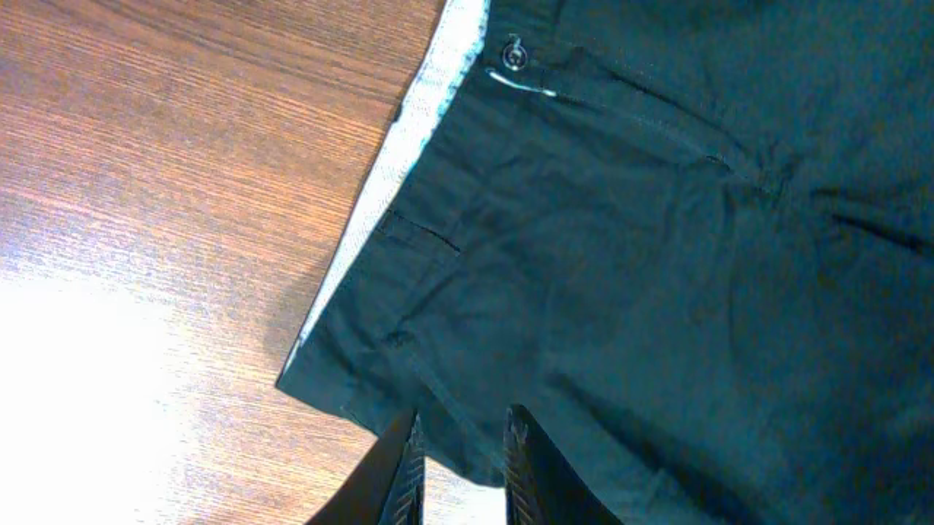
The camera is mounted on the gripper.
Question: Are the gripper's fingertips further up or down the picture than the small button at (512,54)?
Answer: Down.

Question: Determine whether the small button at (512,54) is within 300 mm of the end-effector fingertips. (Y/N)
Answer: Y.

